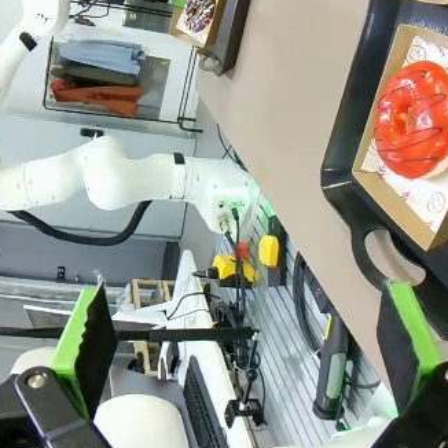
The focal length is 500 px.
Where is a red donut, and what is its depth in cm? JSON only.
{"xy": [418, 122], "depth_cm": 35.6}
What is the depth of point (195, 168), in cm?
117.2
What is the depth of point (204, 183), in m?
1.16
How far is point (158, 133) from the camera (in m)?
4.75
